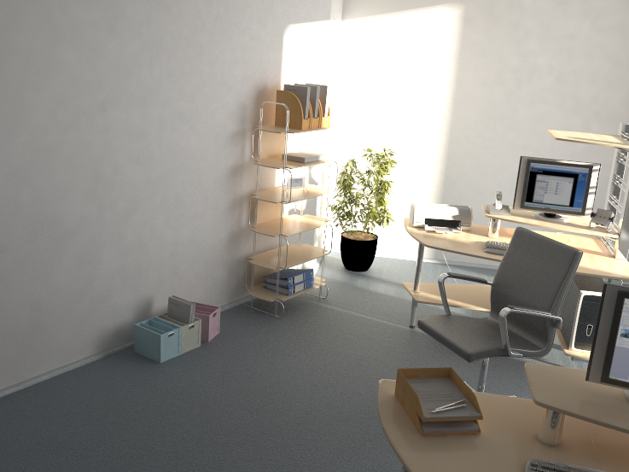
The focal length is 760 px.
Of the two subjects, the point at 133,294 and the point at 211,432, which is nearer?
the point at 211,432

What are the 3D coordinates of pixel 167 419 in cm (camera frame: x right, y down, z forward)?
(-80, 100, 409)

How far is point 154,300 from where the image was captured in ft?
16.6

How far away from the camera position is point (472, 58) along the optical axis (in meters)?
6.72

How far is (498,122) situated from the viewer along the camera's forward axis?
6.83 meters

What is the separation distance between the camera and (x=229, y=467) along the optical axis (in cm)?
371

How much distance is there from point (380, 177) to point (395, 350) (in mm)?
1976

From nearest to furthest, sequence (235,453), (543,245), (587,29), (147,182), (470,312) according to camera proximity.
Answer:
(235,453)
(543,245)
(147,182)
(470,312)
(587,29)

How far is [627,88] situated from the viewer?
21.7ft

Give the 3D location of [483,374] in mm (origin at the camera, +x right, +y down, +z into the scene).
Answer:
(952, 782, 4341)

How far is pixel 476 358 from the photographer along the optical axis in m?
3.97

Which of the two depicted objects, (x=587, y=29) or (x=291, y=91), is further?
(x=587, y=29)

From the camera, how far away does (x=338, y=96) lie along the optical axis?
6.98 m

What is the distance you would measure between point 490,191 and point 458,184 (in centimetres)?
29

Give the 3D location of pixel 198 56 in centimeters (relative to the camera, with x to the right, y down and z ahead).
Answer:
(-76, -117, 492)

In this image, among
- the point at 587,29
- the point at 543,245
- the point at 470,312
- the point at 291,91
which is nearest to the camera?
the point at 543,245

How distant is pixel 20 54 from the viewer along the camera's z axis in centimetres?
386

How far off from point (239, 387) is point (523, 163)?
2.49 metres

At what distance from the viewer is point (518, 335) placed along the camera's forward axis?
4329mm

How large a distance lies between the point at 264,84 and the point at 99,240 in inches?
69.7

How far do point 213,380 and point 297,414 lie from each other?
24.3 inches

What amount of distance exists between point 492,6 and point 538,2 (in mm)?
372

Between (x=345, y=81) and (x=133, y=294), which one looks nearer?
(x=133, y=294)
